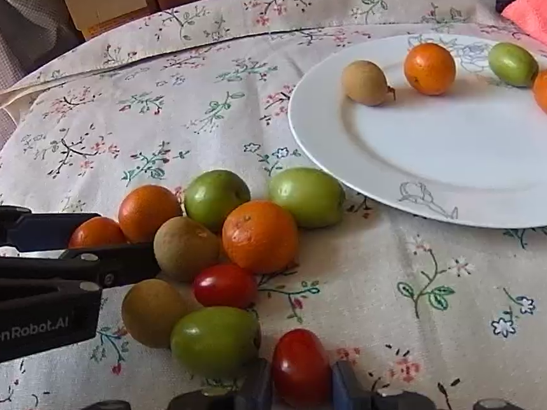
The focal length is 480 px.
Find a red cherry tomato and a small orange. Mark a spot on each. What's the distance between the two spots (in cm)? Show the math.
Red cherry tomato: pixel (301, 368), depth ≈ 14.1 cm
Small orange: pixel (96, 233), depth ≈ 20.7 cm
Difference across the image ≈ 10.5 cm
Depth difference = 20.7 - 14.1 = 6.6 cm
Total distance = √(difference across the image² + depth difference²) = √(10.5² + 6.6²) = 12.4 cm
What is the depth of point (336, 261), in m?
0.206
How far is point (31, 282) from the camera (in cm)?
13.9
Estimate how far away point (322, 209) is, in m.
0.209
